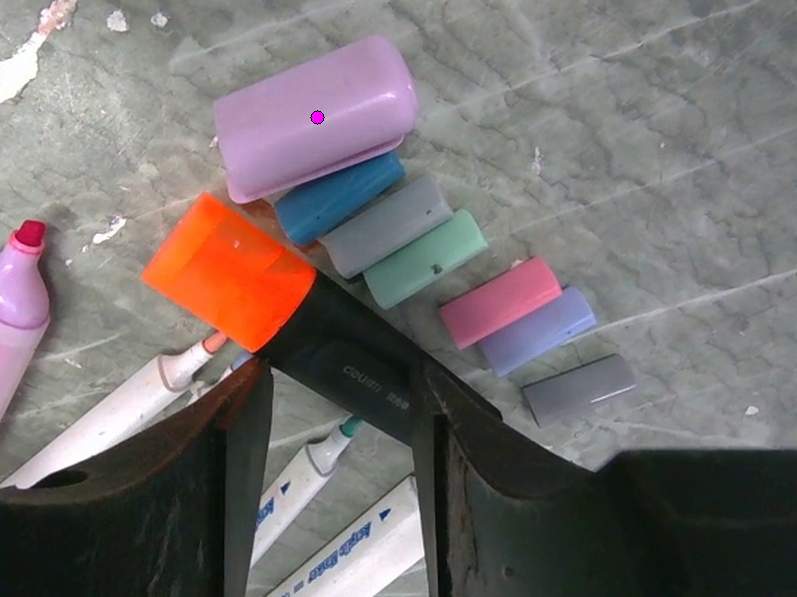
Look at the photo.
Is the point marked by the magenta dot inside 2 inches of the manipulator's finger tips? No
